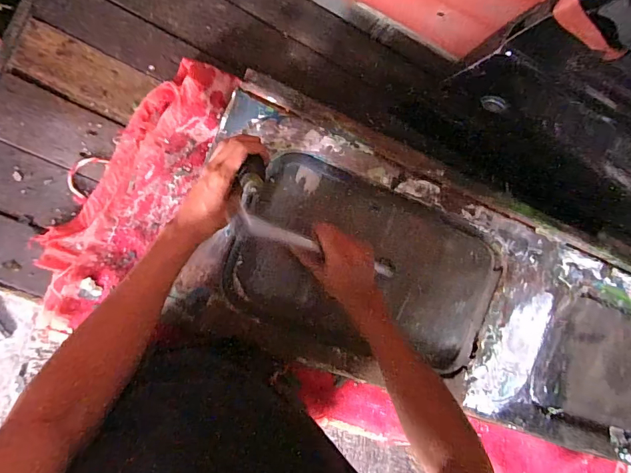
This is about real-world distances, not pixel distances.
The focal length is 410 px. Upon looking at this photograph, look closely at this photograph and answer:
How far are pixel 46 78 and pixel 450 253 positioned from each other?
0.687 m

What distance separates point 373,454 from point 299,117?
51.50 inches

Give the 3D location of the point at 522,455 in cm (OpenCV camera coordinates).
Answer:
(41.4, 43.8, 80.8)

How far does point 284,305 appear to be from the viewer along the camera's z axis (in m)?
0.650

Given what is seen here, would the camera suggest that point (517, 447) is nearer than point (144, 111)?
No

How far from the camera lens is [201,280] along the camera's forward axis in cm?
60.9

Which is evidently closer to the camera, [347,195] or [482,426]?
[347,195]

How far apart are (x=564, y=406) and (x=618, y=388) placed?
4.93 inches

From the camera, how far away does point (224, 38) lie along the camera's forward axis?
68.1 centimetres

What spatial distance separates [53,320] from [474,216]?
679 millimetres

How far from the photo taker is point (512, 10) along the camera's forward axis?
484 millimetres

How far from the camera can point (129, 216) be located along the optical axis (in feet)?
2.089

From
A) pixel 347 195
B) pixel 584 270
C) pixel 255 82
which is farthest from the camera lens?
pixel 584 270

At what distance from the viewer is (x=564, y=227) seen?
725 millimetres

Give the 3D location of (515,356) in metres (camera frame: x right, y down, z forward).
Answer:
(0.364, 0.217, 0.734)

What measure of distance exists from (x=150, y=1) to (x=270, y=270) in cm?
45.8

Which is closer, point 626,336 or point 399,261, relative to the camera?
point 399,261

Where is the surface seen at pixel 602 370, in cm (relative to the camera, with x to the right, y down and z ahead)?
(55.3, 25.9, 77.3)

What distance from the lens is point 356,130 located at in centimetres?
63.1

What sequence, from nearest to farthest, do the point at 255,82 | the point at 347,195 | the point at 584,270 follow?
the point at 255,82
the point at 347,195
the point at 584,270

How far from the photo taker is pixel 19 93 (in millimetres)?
612

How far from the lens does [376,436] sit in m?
0.762

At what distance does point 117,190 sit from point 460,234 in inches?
21.89
